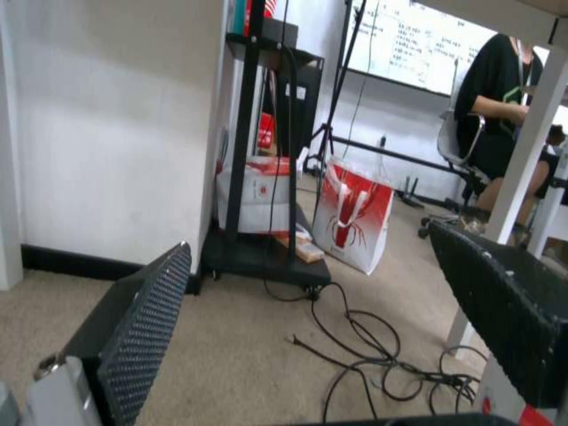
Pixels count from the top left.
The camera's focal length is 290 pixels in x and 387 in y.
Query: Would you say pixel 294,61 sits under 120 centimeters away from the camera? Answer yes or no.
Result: yes
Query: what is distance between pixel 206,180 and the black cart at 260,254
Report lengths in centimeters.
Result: 26.4 centimeters
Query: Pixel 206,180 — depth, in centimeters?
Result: 82.0 centimeters
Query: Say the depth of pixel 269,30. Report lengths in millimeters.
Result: 833 millimeters
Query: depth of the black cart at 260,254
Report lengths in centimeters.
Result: 96.3 centimeters
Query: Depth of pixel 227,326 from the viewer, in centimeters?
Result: 76.1 centimeters
